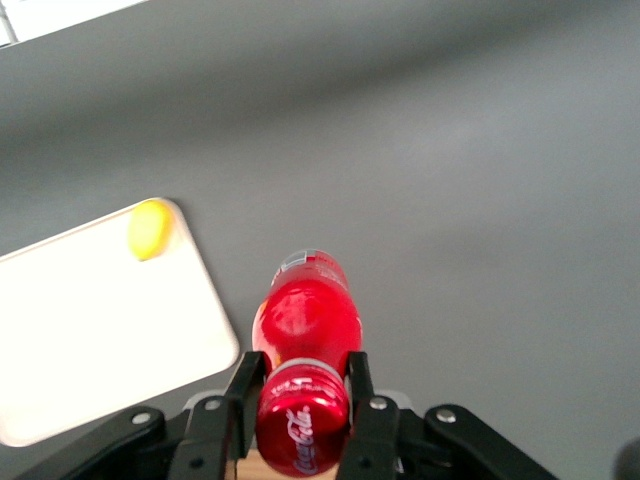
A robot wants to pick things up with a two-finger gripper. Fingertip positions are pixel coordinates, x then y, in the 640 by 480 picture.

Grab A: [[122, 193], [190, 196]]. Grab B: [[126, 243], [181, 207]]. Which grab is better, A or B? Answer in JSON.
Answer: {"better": "B", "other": "slips"}

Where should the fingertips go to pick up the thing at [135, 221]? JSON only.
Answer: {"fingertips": [[154, 196], [156, 263]]}

